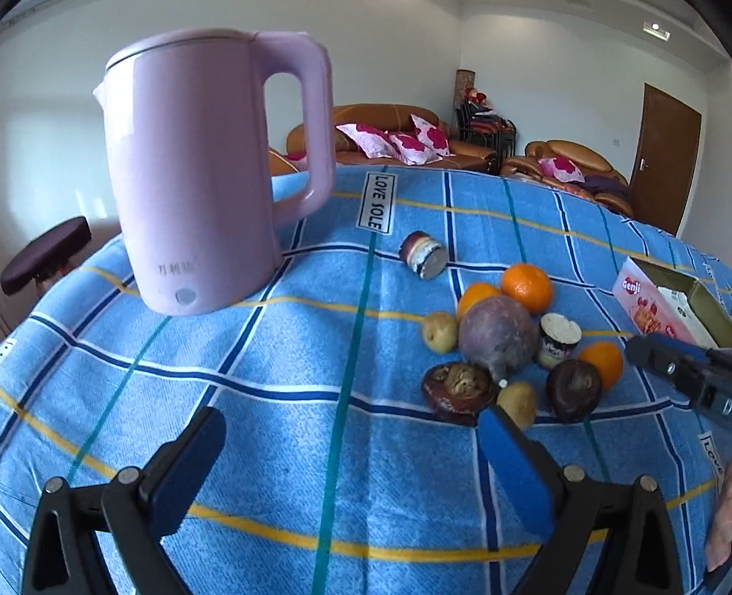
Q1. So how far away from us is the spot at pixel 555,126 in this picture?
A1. 292.5 cm

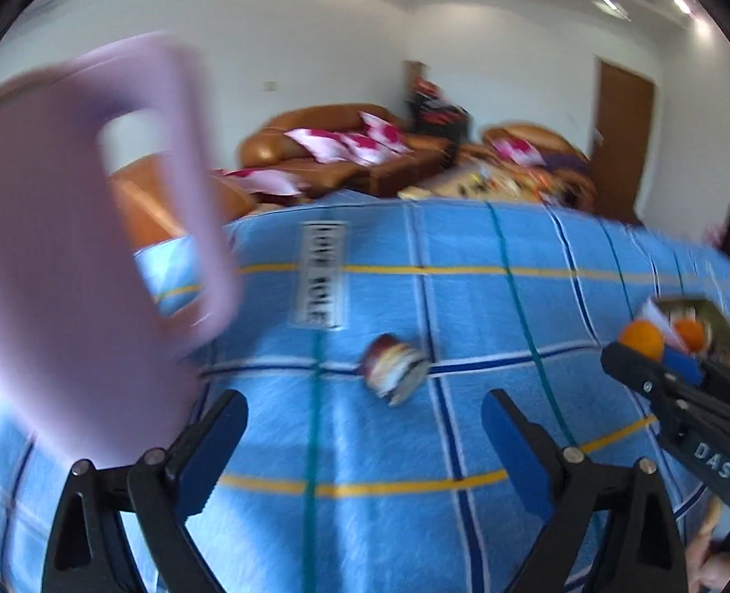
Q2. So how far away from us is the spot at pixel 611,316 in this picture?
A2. 21.7 cm

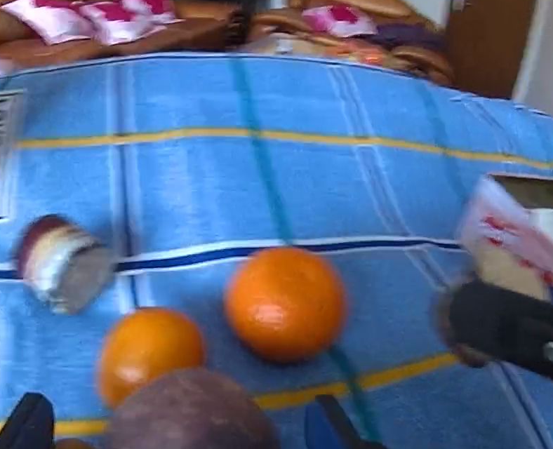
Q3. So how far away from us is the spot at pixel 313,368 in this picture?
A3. 16.1 cm

